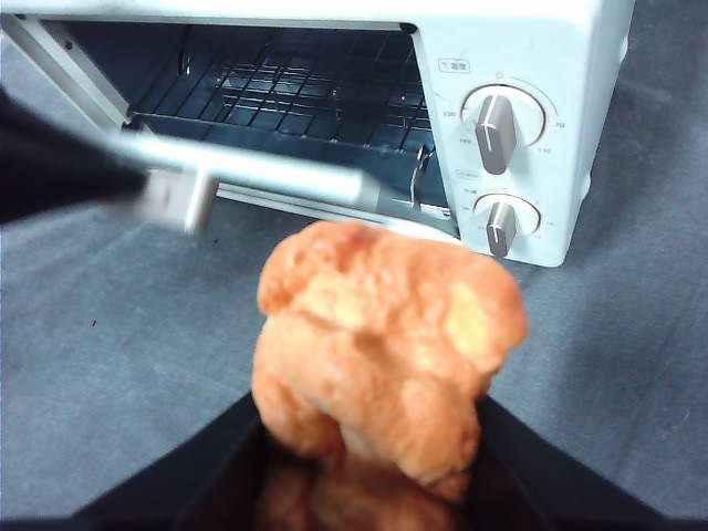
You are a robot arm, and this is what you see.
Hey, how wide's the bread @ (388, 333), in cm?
4.5 cm
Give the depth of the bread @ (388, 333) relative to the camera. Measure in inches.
3.7 in
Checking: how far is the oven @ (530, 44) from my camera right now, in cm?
18.3 cm
